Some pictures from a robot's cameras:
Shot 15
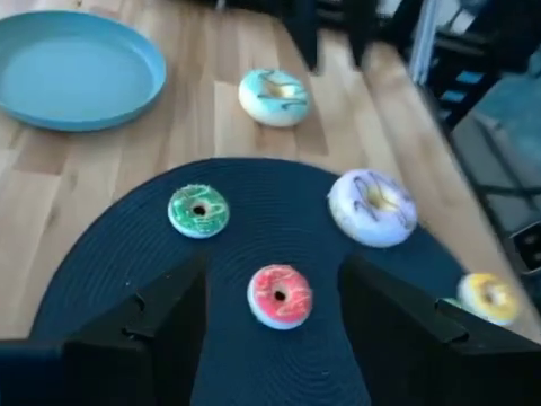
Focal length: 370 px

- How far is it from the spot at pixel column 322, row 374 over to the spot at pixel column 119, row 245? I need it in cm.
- approx. 18.1 centimeters
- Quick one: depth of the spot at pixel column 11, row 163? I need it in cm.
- approx. 29.3 centimeters
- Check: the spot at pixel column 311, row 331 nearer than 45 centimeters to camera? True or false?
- true
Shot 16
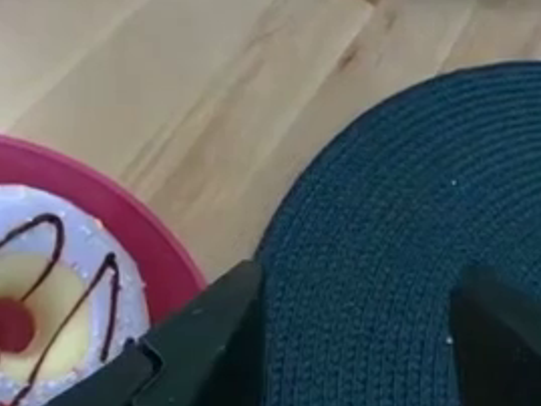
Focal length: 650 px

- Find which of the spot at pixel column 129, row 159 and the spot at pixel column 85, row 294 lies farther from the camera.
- the spot at pixel column 129, row 159
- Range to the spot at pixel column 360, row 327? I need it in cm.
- approx. 24.1 centimeters
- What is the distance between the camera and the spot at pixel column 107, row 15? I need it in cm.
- approx. 29.9 centimeters
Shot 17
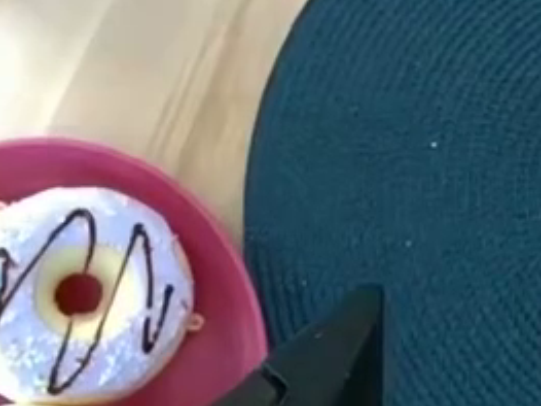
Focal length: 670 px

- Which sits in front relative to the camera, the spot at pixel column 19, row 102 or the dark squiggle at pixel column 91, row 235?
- the dark squiggle at pixel column 91, row 235
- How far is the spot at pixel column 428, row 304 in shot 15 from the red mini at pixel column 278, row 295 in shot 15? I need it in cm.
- approx. 21.6 centimeters
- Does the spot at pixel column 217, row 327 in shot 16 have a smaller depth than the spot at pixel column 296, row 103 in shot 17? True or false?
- true
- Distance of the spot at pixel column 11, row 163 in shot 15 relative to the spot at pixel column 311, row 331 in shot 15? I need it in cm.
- approx. 28.3 centimeters
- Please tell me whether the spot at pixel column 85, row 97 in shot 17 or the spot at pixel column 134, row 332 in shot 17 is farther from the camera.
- the spot at pixel column 85, row 97 in shot 17
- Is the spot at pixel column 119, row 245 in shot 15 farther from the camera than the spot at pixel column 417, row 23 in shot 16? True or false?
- false
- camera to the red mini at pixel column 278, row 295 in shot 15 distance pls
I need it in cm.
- approx. 28.3 centimeters
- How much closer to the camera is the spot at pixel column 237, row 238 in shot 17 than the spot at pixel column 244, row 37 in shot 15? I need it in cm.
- 22.7 centimeters
